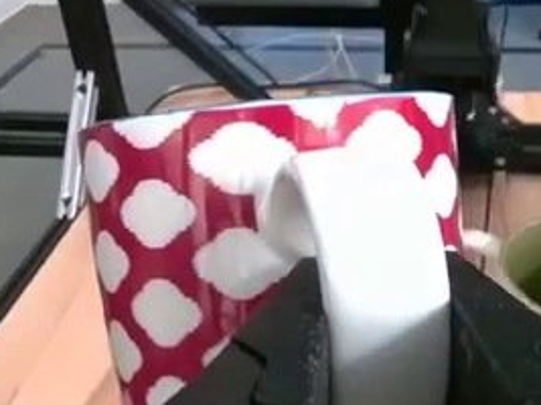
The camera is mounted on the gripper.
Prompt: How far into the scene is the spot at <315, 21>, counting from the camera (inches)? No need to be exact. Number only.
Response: 39

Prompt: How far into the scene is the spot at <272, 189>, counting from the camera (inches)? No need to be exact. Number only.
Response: 4

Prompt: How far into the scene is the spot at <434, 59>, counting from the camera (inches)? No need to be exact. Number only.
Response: 23

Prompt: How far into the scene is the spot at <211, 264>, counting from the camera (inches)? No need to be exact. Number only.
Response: 5

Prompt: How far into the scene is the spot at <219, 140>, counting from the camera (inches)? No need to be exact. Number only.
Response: 5

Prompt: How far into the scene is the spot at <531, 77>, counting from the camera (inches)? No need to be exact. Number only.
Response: 107

